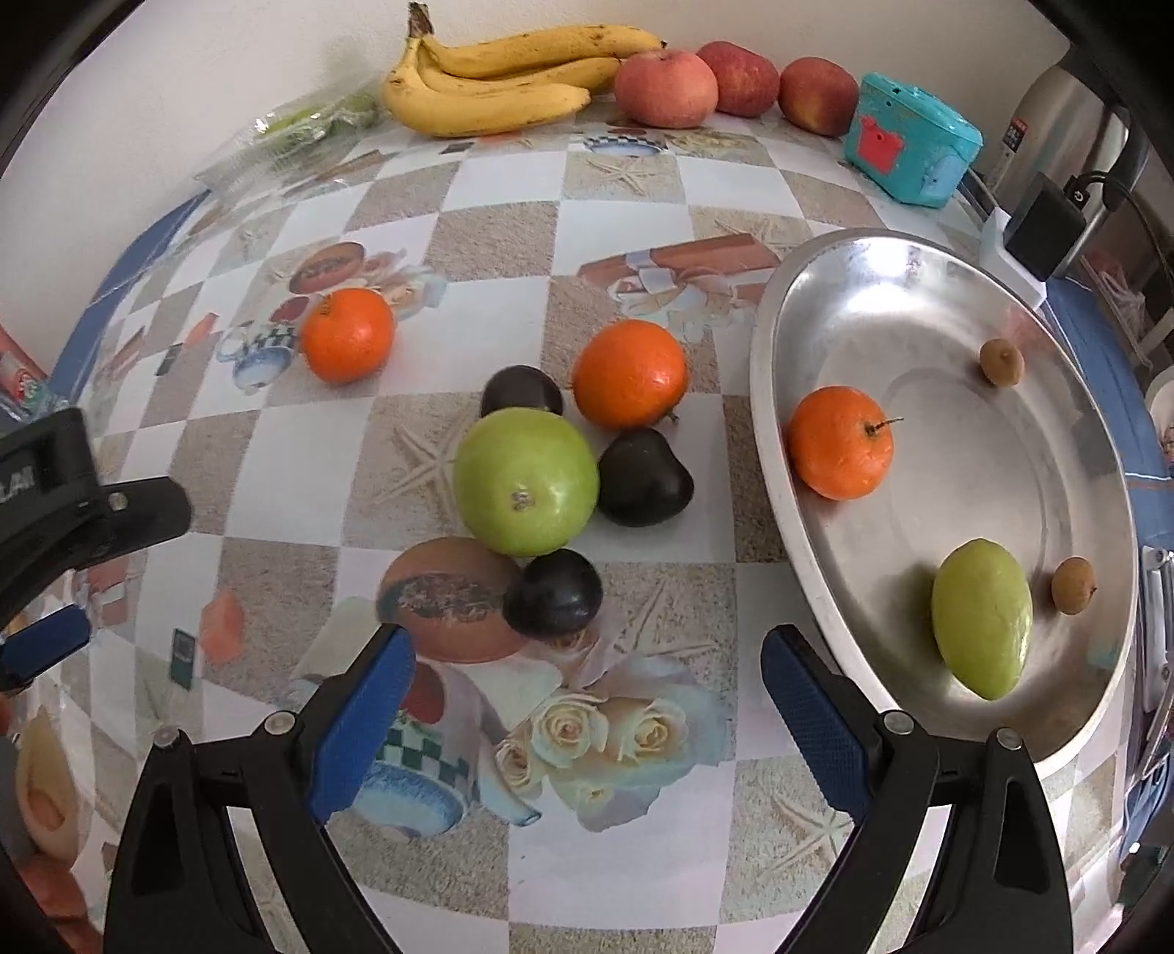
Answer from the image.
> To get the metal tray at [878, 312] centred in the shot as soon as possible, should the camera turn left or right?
right
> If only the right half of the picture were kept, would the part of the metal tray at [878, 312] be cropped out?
no
